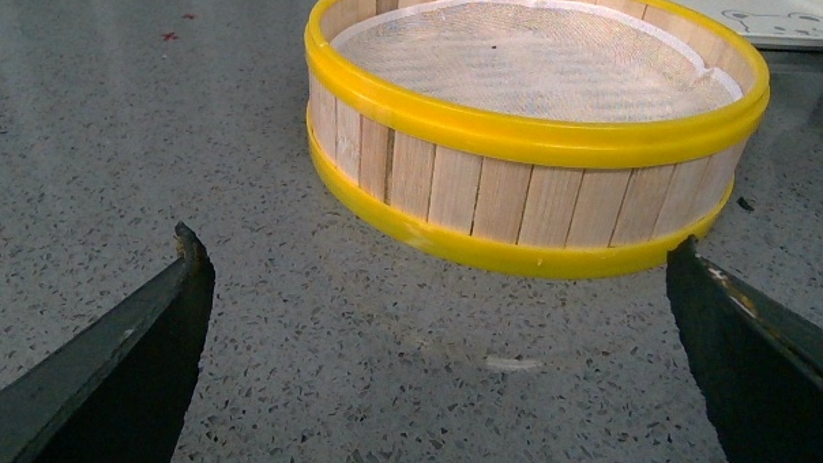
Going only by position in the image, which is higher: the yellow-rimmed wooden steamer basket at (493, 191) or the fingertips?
The yellow-rimmed wooden steamer basket at (493, 191).
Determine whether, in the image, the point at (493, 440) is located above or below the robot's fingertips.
Below.
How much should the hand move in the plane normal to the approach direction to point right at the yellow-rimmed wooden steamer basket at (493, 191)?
Right: 3.0cm, down: 4.0cm.
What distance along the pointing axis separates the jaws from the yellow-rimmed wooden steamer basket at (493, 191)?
8.4cm.
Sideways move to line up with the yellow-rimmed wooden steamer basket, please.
Right: 3.0cm.
